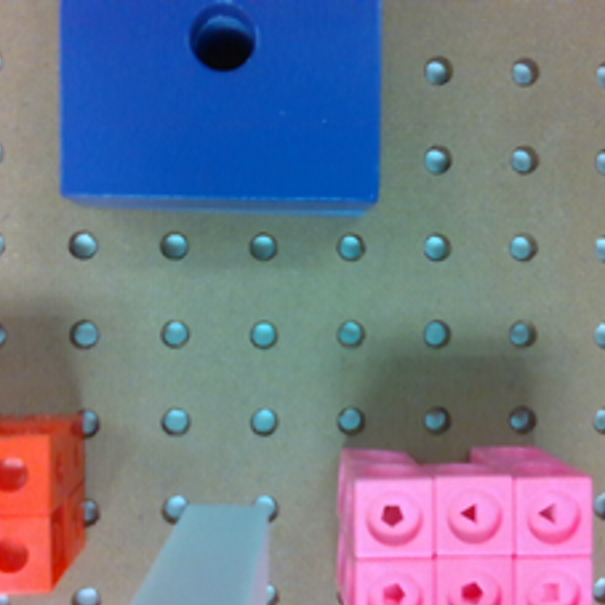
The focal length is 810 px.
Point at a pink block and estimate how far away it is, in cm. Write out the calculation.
Position in the image: (553, 587)
Edge pixels: (518, 595), (590, 595)
Size in pixels = 590 − 518 = 72 px
True size ≈ 1.8 cm
Distance = focal length × true size / size in pixels = 810 × 1.8 / 72 = 20.2 cm
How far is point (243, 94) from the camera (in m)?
0.204
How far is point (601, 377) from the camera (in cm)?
24.4
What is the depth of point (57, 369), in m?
0.232
